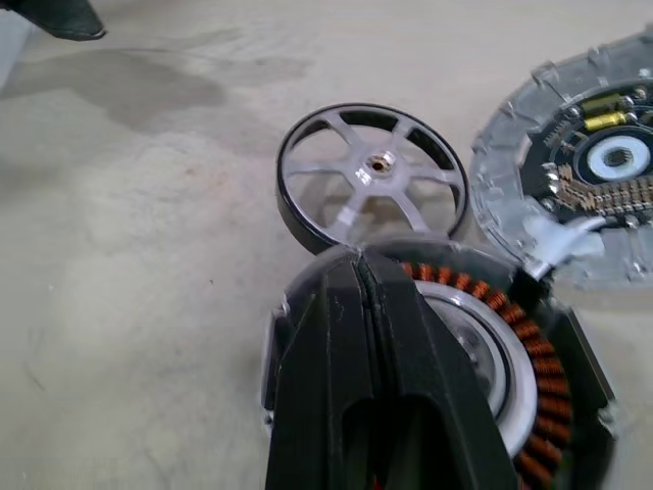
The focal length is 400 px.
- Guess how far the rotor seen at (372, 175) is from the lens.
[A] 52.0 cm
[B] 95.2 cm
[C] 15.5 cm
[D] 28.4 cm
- C
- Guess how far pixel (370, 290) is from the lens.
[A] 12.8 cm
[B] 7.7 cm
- B
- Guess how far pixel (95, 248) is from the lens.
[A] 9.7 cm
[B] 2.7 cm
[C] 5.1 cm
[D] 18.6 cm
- D
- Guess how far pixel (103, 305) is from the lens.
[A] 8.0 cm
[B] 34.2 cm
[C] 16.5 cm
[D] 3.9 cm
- C
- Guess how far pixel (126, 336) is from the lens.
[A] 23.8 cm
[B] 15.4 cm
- B
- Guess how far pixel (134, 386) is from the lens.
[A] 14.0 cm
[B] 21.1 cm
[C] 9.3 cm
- A
